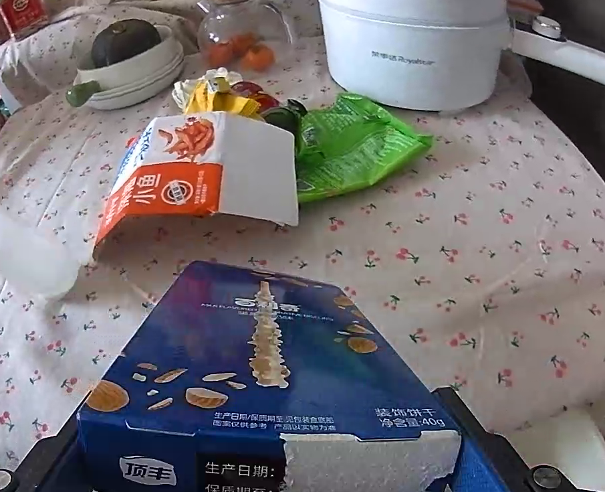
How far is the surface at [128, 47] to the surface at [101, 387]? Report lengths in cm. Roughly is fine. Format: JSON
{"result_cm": 52}
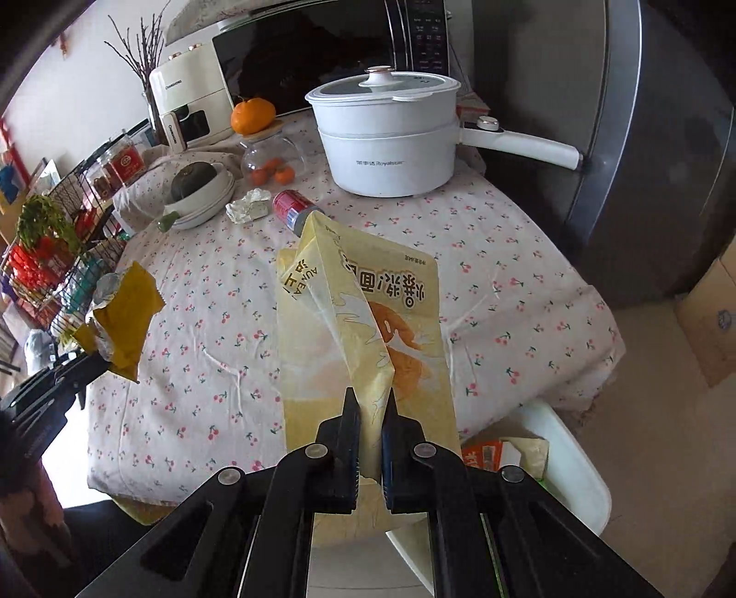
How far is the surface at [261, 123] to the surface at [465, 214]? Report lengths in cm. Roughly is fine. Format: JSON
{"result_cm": 38}
